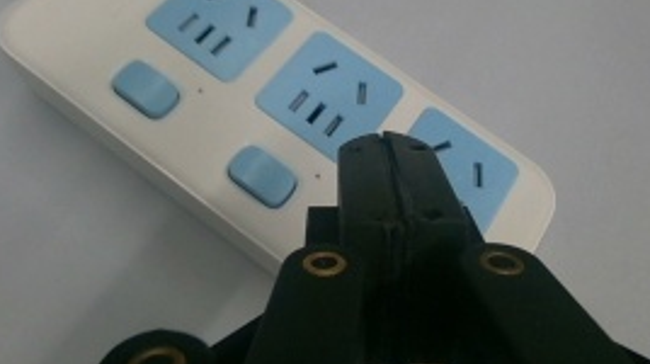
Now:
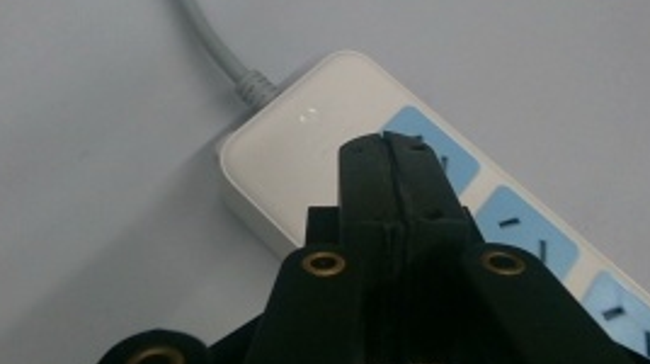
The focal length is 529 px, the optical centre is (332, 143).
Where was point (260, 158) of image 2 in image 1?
[45, 27]
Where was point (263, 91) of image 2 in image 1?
out of view
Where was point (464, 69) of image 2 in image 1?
out of view
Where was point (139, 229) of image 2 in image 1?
out of view
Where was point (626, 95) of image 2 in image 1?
out of view
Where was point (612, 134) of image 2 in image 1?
out of view
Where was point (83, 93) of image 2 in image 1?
out of view
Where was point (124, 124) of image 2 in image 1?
out of view
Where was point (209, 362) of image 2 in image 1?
on the gripper
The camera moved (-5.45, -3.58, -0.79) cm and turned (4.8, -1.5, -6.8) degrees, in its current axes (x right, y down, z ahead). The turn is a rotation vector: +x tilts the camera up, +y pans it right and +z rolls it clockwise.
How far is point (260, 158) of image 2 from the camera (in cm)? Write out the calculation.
In image 1: (45, 27)
Lens distortion: small
With the camera's turn undone = (45, 27) rotated by (-4.8, 1.5, 6.8) degrees = (80, 43)
Disparity in x = 80 - 260 = -180 px
Pixels from centre = 80 - 332 = -252 px
Depth = (focal length · move right - pixels from centre · move ahead) / disparity = (529 · (-5.45) - (-252) · (-0.79)) / (-180) = (-2883.05 - 199.08) / (-180) = -3082.13 / (-180) = 17.1 cm
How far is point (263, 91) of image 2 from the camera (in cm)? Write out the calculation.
In image 1: out of view, so can't triangulate
Depth ≈ 19.0 cm
